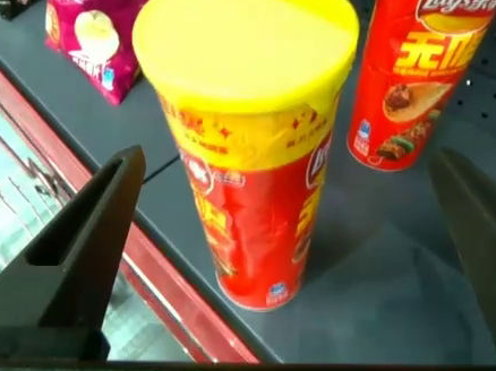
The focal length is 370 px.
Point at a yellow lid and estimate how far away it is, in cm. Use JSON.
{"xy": [246, 29], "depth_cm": 11.0}
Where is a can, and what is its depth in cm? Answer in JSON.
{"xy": [429, 25], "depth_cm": 21.9}
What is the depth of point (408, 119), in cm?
28.0
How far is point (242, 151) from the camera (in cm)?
11.6
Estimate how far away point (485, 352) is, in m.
0.244
